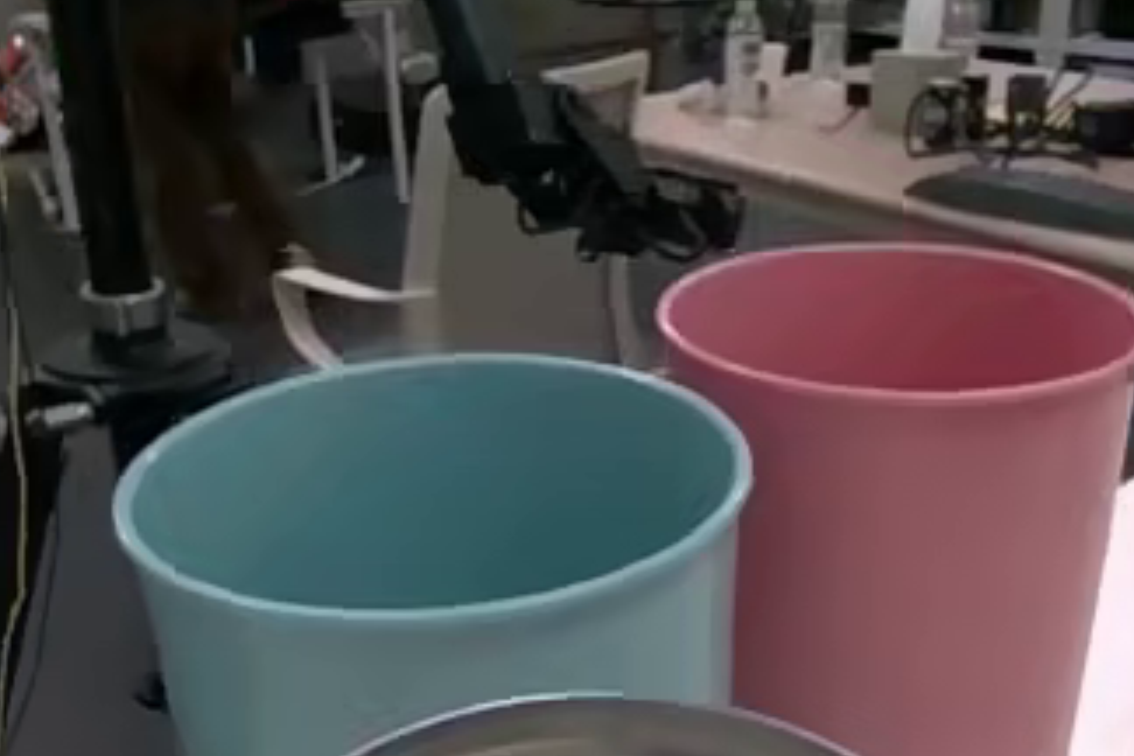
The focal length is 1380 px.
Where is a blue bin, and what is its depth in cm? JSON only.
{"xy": [306, 575], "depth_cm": 43.0}
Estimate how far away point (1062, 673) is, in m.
0.47
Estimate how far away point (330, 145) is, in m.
5.47
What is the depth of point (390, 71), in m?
5.36
